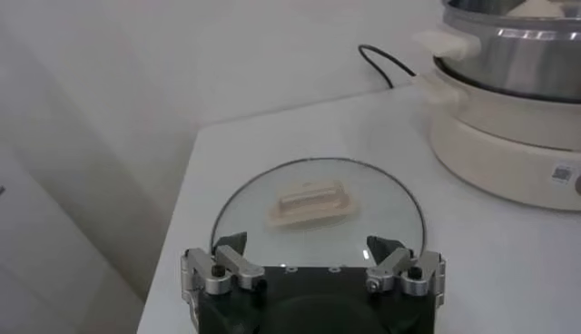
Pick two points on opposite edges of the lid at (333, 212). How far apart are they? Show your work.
Real span ~ 28.3 cm
Endpoints: (221, 212), (420, 212)
Apparent span = 420 - 221 = 199 px
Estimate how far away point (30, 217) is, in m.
0.521
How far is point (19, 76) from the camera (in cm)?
57.2
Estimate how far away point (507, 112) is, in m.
0.328
